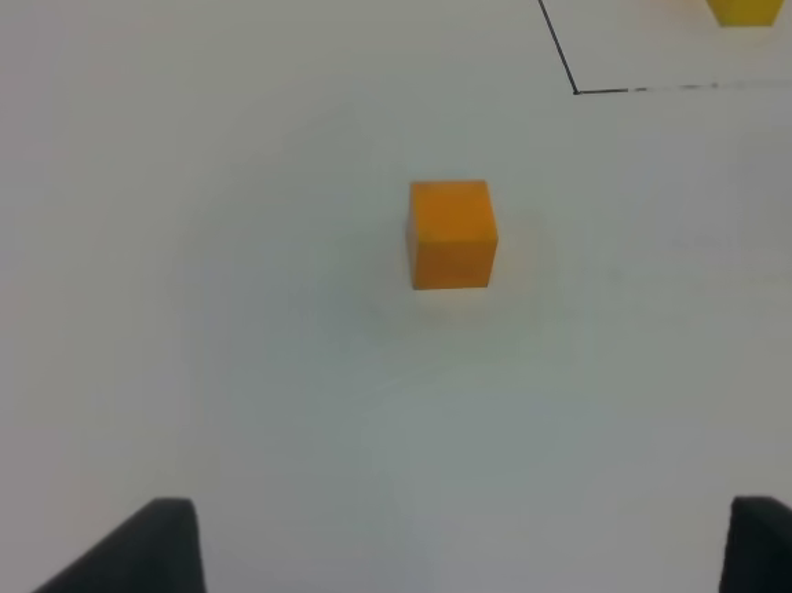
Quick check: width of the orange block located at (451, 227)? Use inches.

1.7 in

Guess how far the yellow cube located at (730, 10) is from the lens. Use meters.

0.559 m

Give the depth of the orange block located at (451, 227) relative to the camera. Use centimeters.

39.2 cm

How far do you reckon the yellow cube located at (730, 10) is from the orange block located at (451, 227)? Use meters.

0.298 m

